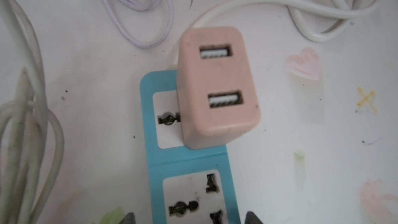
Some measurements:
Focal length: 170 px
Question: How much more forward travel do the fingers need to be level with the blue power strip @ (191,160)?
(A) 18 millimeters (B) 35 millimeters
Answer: A

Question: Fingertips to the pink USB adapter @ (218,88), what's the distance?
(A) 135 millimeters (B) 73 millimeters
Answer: B

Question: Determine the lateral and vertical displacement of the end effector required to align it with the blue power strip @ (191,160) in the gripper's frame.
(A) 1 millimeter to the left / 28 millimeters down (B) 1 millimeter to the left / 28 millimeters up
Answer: B

